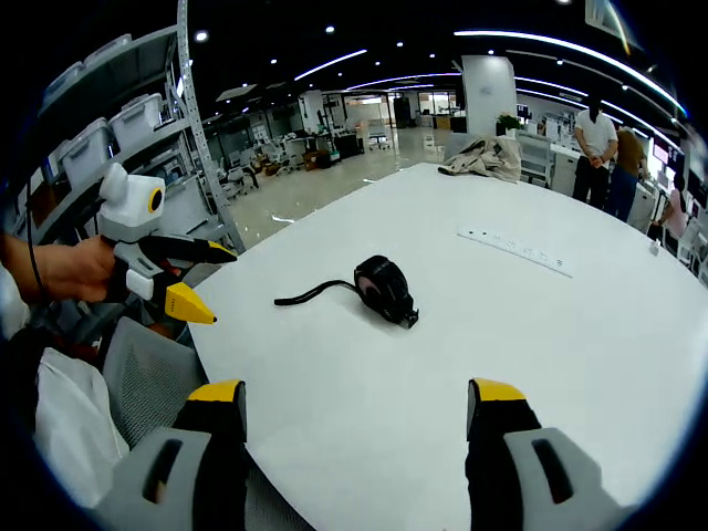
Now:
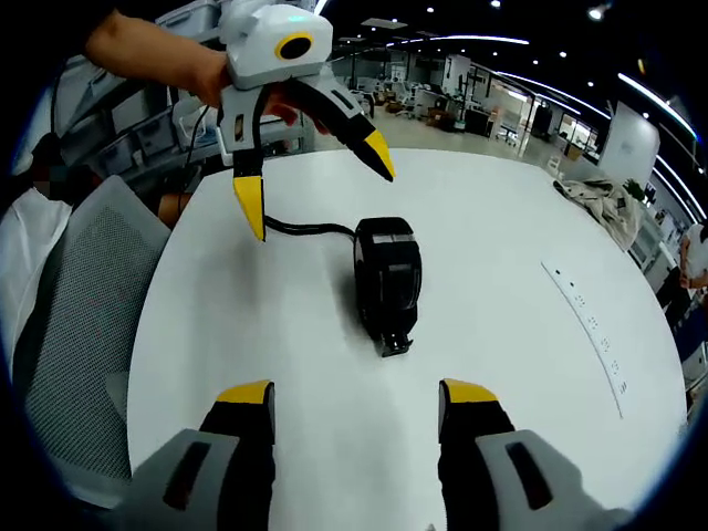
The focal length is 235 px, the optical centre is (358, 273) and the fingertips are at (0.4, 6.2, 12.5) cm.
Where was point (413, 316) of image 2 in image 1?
[410, 299]
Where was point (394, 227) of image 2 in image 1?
[378, 260]
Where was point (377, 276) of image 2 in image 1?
[387, 288]
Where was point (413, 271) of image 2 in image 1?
[399, 278]
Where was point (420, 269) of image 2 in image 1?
[403, 273]
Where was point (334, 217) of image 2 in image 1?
[320, 278]
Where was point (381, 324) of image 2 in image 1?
[399, 312]
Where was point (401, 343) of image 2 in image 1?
[412, 315]
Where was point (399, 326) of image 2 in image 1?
[407, 307]
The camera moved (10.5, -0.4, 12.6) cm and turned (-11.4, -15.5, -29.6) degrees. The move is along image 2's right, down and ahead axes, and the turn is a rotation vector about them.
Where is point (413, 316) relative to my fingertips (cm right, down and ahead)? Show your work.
Same point in image 1: (410, 299)
Lens distortion: small
With the camera's turn undone = (410, 299) rotated by (11.4, 15.5, 29.6) degrees = (469, 295)
Shift in x = 469 - 413 = 56 px
Pixels from centre = 469 - 358 = 111 px
Depth = (focal length × move right - pixels from centre × move ahead) / shift = (235 × 10.5 - 111 × 12.6) / 56 = (2467.5 - 1398.6) / 56 = 1068.9 / 56 = 19.1 cm
Right of the camera ≈ 4.6 cm
Down from the camera ≈ 3.7 cm
Offset = (right, down, depth) - fingertips = (4.6, 3.7, 19.1) - (0.4, 6.2, 12.5) = (4.2, -2.5, 6.6) cm
Would closing now pinch that exact spot? no
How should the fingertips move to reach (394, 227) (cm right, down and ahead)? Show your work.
Same point in image 1: (378, 260)
Lens distortion: small
With the camera's turn undone = (378, 260) rotated by (11.4, 15.5, 29.6) degrees = (461, 241)
Shift in x = 461 - 394 = 67 px
Pixels from centre = 461 - 358 = 103 px
Depth = (focal length × move right - pixels from centre × move ahead) / shift = (235 × 10.5 - 103 × 12.6) / 67 = (2467.5 - 1297.8) / 67 = 1169.7 / 67 = 17.5 cm
Right of the camera = (x - centre x) × depth / focal length = (394 - 358) × 17.5 / 235 = 2.7 cm
Down from the camera = (y - centre y) × depth / focal length = (227 - 273) × 17.5 / 235 = -3.4 cm
Offset = (right, down, depth) - fingertips = (2.7, -3.4, 17.5) - (0.4, 6.2, 12.5) = (2.3, -9.6, 5.0) cm
Would closing now pinch that exact spot? no
